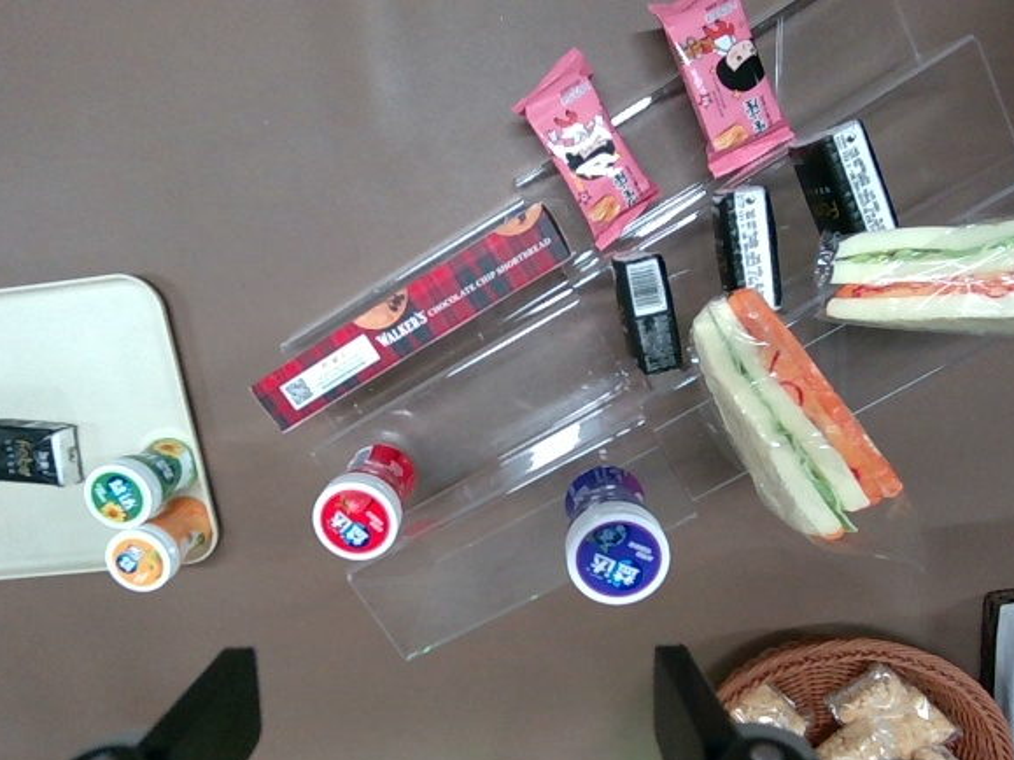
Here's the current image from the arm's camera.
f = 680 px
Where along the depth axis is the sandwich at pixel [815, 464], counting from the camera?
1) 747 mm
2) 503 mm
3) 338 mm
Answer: 3
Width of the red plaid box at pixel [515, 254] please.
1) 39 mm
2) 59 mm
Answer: 1
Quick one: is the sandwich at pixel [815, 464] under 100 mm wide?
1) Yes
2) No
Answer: 1
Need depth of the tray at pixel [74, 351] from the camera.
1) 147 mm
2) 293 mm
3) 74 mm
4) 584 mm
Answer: 4
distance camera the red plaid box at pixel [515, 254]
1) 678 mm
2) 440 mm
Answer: 2
